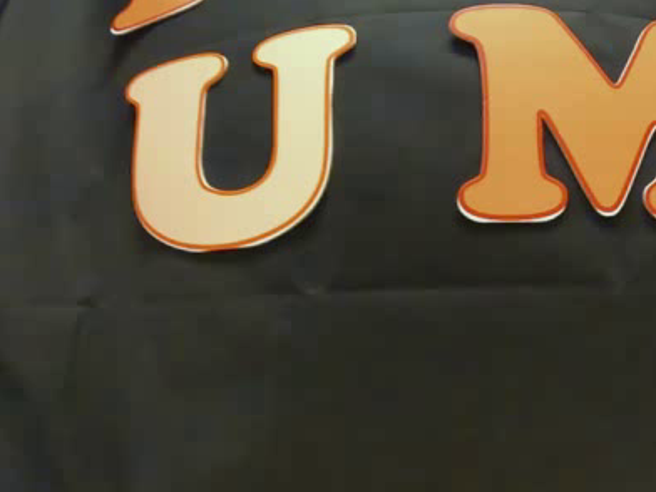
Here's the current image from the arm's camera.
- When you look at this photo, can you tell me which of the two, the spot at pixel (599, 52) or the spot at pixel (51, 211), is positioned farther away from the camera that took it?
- the spot at pixel (51, 211)
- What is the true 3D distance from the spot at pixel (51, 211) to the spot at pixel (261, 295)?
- approx. 358mm
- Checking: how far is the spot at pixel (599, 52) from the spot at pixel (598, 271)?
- approx. 327mm
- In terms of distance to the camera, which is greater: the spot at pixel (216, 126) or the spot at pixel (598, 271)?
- the spot at pixel (216, 126)
